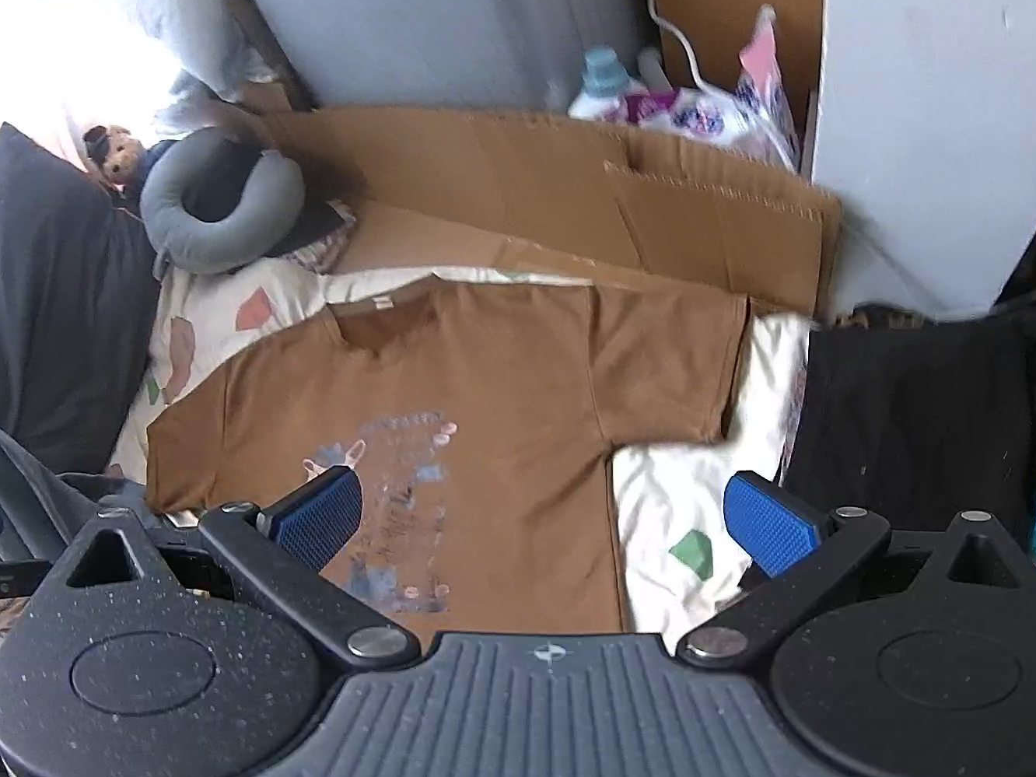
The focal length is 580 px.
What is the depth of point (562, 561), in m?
0.566
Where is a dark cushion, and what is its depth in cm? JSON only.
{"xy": [68, 369], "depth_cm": 70.6}
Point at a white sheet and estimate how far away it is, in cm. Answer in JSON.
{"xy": [669, 489], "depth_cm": 58.1}
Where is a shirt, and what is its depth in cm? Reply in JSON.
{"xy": [479, 408], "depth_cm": 67.8}
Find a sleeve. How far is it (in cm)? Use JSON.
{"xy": [665, 352], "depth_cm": 65.9}
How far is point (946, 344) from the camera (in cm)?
47.1
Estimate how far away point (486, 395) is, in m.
0.685
